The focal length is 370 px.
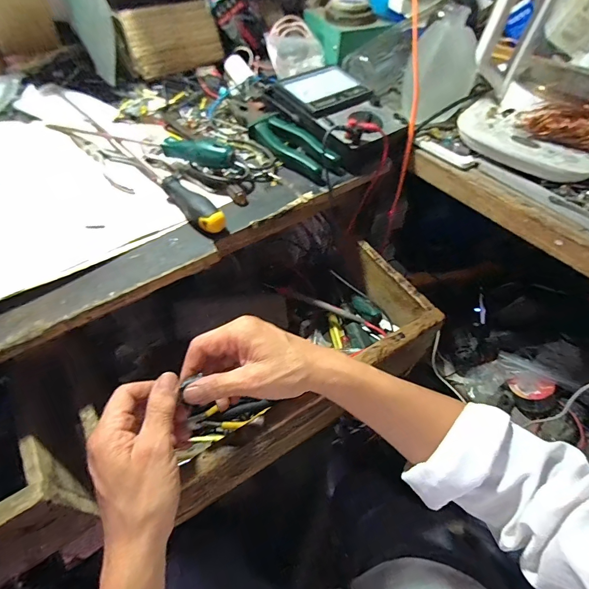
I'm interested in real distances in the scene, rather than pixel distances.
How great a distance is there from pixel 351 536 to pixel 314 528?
0.054 metres

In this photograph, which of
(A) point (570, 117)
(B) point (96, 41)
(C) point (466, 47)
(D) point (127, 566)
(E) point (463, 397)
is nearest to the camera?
(D) point (127, 566)

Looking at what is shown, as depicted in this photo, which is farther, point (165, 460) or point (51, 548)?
point (51, 548)

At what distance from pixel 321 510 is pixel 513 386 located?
1.316 feet

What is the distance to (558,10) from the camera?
0.510 meters

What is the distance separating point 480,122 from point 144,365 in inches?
20.85

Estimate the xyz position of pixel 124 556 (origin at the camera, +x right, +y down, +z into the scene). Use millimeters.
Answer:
(-117, 180, 254)

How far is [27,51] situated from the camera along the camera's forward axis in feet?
1.852

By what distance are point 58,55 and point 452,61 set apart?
23.75 inches

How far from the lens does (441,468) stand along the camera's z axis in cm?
32.8

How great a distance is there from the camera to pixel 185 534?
50.8 cm

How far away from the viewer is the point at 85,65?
61.0 centimetres

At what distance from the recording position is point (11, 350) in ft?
1.038

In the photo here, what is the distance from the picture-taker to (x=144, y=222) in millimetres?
410

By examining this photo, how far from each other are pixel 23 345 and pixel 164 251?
15.0 cm

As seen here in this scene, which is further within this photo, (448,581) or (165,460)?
(448,581)

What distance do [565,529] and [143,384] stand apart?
354mm

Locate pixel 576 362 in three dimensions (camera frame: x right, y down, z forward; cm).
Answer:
(49.7, 12.0, 65.5)

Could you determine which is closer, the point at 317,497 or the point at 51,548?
the point at 51,548

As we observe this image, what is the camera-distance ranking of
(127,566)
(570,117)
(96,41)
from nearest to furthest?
1. (127,566)
2. (570,117)
3. (96,41)

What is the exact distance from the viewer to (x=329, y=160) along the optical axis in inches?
18.18

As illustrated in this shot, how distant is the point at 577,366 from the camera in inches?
25.78

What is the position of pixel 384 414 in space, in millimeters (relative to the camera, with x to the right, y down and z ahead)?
(83, 110, 341)
